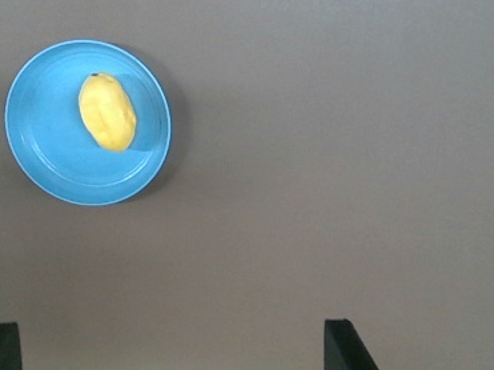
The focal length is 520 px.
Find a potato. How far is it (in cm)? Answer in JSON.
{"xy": [107, 112], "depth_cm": 55.1}
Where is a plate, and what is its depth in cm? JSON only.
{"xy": [51, 147], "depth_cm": 62.9}
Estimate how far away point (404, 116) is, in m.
0.59
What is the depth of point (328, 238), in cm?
63.3
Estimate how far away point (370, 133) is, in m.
0.60
